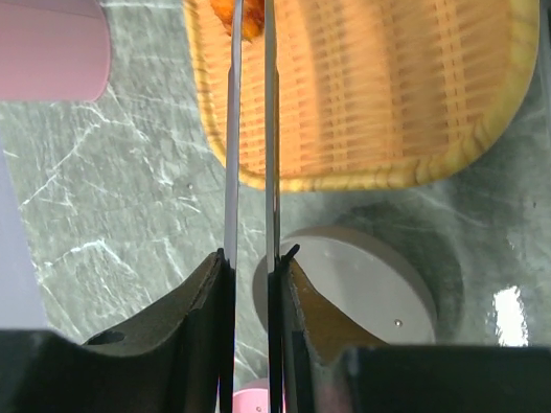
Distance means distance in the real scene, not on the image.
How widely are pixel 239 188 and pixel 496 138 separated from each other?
0.590 ft

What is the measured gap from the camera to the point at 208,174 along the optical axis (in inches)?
12.90

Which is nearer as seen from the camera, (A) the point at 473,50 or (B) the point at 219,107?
(A) the point at 473,50

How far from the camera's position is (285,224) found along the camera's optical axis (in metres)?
0.285

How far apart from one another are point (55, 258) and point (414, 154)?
0.544 meters

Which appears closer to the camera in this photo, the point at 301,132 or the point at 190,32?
the point at 301,132

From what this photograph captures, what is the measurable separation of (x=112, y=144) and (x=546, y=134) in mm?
371

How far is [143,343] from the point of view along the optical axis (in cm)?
7.0

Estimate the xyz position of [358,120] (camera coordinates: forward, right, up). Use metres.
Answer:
(0.221, 0.044, 0.046)

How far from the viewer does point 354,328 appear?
8.2 cm

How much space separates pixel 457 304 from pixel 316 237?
0.277ft

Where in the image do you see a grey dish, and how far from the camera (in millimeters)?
(367, 285), 251 millimeters

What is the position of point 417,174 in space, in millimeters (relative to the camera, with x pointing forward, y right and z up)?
(193, 67, 15)

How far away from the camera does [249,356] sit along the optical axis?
0.338 meters

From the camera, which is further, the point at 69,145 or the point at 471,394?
the point at 69,145

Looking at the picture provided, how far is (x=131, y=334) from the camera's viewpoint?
0.250 feet

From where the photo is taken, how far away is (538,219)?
7.35 inches

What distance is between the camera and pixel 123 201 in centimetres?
42.1

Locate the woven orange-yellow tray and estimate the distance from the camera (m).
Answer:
(398,76), 0.205 m
